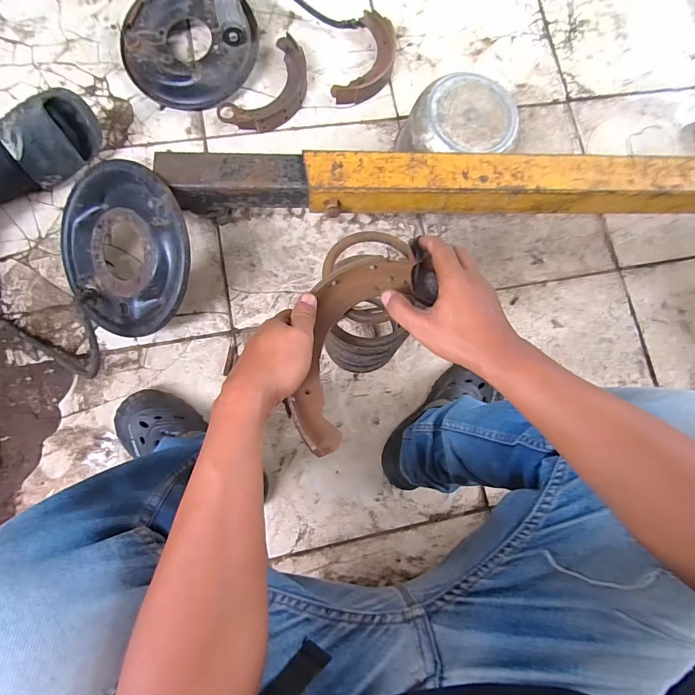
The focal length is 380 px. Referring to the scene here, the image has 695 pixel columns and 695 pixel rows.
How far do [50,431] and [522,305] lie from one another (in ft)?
2.96

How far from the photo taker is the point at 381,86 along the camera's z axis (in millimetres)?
789

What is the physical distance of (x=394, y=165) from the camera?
60.7 centimetres

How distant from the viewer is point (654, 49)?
89.1 centimetres

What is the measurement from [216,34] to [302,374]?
78.2 cm

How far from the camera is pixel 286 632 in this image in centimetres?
30.3

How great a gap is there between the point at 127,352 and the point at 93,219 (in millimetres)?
235

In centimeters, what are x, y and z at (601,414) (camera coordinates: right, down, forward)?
(18.4, 4.9, 27.6)

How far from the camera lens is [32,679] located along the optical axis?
20.4 centimetres

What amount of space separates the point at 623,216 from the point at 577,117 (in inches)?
9.68

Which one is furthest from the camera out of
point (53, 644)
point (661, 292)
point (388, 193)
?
point (661, 292)

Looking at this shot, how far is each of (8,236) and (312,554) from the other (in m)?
0.80

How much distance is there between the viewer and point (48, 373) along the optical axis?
67.9 centimetres

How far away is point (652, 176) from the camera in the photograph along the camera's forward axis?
64.8cm

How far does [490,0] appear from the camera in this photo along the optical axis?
863mm

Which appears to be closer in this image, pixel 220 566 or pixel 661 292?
pixel 220 566

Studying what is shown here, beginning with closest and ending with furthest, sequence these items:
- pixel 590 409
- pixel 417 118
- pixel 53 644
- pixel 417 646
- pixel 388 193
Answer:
pixel 53 644 → pixel 590 409 → pixel 417 646 → pixel 388 193 → pixel 417 118

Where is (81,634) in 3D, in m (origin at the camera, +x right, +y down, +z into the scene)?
(-0.157, 0.170, 0.226)

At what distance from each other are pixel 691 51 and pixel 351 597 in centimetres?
133.7

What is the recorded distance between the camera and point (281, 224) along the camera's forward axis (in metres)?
0.75

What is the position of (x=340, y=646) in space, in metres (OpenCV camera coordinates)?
(-0.006, 0.245, 0.312)

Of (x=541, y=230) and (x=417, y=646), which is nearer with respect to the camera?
(x=417, y=646)

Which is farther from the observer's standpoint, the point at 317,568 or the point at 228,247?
the point at 228,247
